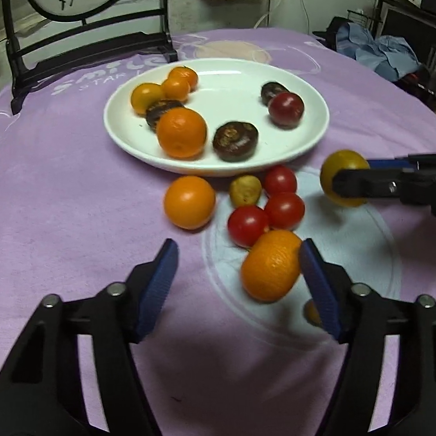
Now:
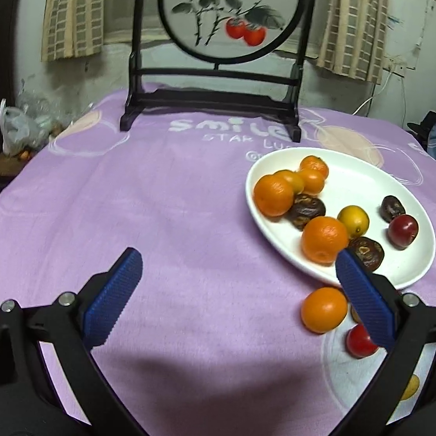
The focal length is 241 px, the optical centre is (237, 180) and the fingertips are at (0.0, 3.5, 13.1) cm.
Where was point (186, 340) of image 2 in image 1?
[67, 269]
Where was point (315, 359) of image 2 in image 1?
[196, 261]
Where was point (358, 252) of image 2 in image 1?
[225, 137]
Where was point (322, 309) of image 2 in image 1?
[181, 200]
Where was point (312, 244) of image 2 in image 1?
[164, 139]
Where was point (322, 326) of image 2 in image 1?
[185, 218]
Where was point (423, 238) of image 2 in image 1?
[313, 111]
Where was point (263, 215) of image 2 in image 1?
[123, 133]
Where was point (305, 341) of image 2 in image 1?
[182, 243]
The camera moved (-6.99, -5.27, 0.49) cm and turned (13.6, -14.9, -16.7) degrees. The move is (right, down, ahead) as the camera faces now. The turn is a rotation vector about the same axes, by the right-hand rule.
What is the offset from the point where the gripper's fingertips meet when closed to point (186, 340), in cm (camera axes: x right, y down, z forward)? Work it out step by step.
Match in image 1: (67, 269)
Lens distortion: too large to triangulate
Depth by eye ≈ 14.7 cm
Right of the camera ≈ -3.8 cm
Down from the camera ≈ 11.9 cm
From the fingertips = (right, down, depth) - fingertips = (-3.8, 11.9, 14.7) - (0.0, 3.5, 13.1) = (-3.8, 8.4, 1.6) cm
Is that point where the fingertips would close? no
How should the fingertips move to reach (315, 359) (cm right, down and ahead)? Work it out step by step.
Match in image 1: (196, 261)
Lens distortion: too large to triangulate
Depth by eye ≈ 14.3 cm
Right of the camera ≈ 6.1 cm
Down from the camera ≈ 14.0 cm
From the fingertips = (right, down, depth) - fingertips = (6.1, 14.0, 14.3) - (0.0, 3.5, 13.1) = (6.1, 10.5, 1.2) cm
Is that point where the fingertips would close? no
